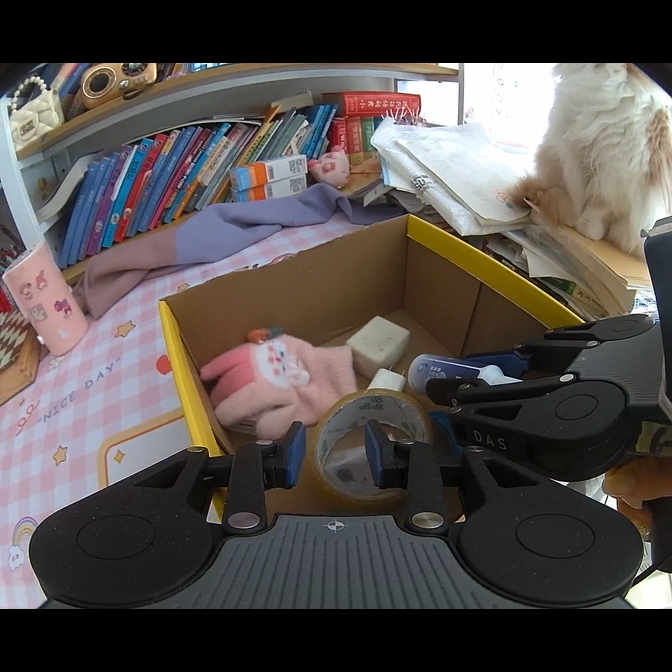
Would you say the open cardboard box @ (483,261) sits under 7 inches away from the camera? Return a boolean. False
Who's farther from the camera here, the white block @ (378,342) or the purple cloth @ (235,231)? The purple cloth is further.
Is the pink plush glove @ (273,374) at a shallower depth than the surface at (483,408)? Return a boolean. False
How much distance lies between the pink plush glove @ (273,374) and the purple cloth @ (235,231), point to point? About 13.7 inches, straight-line.
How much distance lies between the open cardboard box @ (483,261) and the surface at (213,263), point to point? 15.9 inches
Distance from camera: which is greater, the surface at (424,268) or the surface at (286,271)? Looks like the surface at (424,268).
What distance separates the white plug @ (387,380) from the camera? I'd estimate 10.0 inches.
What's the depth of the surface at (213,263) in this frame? The camera is 18.3 inches from the surface at (213,263).
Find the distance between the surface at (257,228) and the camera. Estimated at 20.0 inches.
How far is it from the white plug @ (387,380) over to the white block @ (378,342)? Around 1.6 inches.
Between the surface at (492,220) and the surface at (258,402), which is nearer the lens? Pretty sure it's the surface at (258,402).
